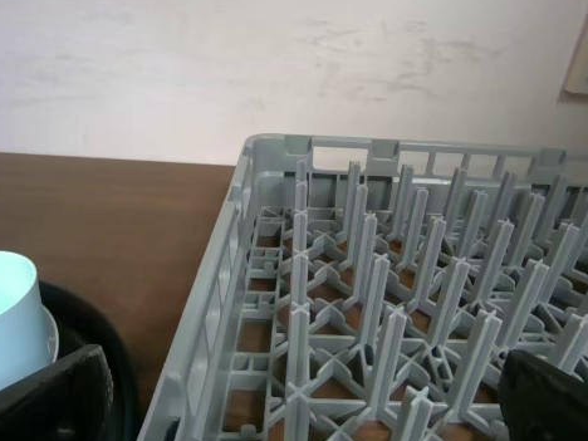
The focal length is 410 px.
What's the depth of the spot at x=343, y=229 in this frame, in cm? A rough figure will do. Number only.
43
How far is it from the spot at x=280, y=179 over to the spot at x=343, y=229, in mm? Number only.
93
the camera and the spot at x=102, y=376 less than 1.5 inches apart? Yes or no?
no
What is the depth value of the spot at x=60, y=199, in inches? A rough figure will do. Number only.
20
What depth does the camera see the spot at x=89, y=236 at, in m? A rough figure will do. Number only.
0.45
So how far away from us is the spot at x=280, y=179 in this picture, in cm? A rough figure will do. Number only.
46
